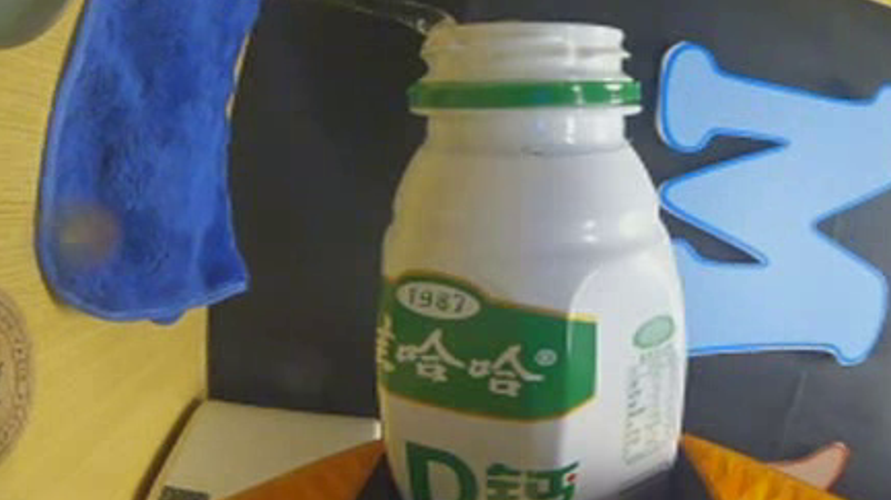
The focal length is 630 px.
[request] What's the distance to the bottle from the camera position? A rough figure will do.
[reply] 10 cm.
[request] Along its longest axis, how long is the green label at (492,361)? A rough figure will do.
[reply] 4 cm.
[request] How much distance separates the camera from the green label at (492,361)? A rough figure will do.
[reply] 10 cm.
